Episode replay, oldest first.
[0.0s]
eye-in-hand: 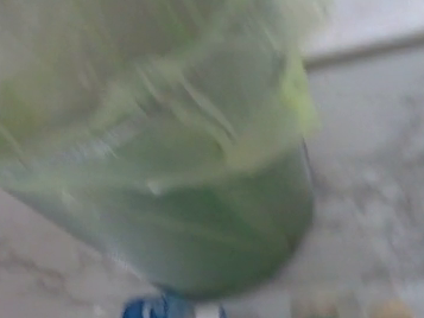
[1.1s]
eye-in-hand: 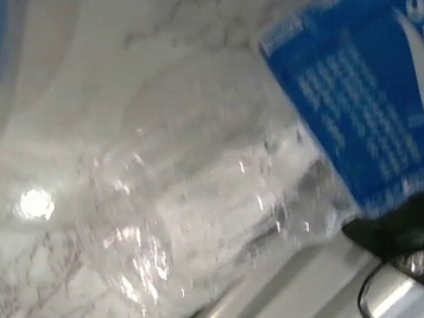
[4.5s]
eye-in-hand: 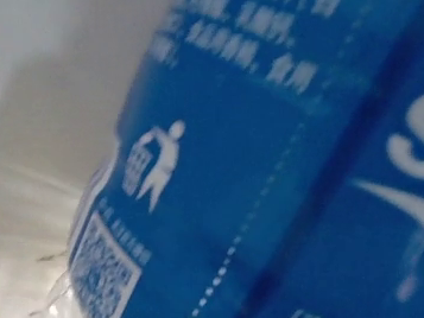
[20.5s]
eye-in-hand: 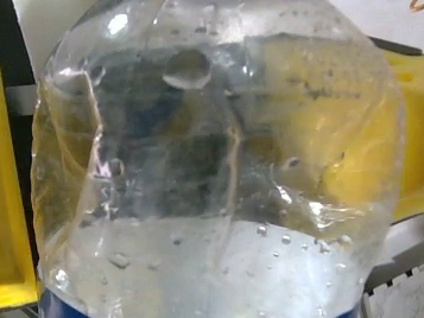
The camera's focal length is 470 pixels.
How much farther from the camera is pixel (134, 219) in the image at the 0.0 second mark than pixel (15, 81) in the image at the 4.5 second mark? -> 19.1 centimetres
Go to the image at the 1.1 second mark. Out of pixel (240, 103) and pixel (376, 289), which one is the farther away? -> pixel (376, 289)
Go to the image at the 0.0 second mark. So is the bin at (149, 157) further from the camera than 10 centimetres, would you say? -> yes
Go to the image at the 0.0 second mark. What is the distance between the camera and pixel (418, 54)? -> 54.3 centimetres
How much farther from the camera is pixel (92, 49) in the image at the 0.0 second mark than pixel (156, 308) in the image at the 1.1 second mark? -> 23.7 centimetres
